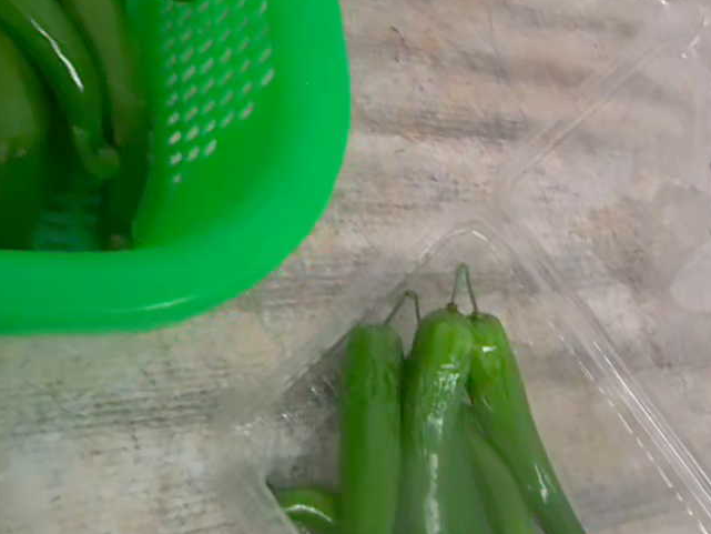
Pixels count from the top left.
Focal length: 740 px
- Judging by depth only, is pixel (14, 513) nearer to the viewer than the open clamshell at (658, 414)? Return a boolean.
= true
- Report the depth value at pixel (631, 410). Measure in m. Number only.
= 0.340
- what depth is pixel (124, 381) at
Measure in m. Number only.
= 0.252
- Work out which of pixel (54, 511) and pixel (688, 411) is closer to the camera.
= pixel (54, 511)
